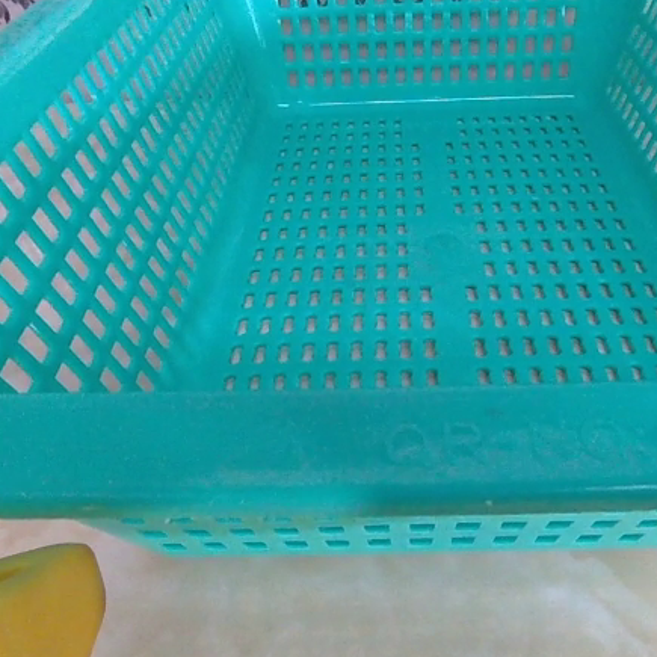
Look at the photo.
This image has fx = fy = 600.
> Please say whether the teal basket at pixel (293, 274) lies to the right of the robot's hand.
no
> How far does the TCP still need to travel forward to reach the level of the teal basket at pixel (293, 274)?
6.8 in
